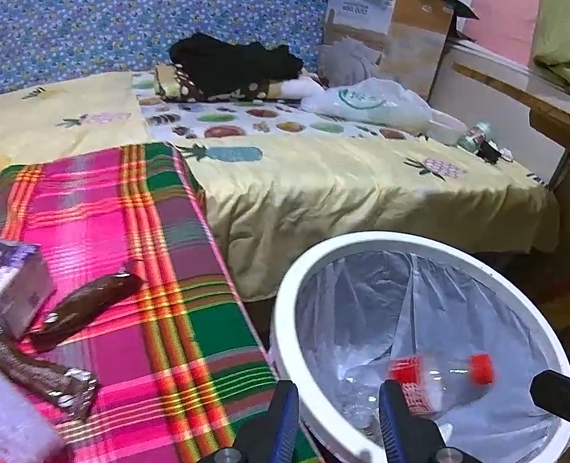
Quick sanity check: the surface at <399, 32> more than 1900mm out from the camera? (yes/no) No
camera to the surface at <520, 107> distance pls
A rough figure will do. 941mm
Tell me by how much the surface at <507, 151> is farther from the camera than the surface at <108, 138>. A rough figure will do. 342mm
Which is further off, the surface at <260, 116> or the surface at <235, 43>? The surface at <235, 43>
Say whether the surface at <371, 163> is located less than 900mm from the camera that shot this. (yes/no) Yes
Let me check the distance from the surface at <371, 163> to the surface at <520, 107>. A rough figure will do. 703mm
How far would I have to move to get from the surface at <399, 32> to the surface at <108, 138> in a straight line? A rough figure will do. 926mm
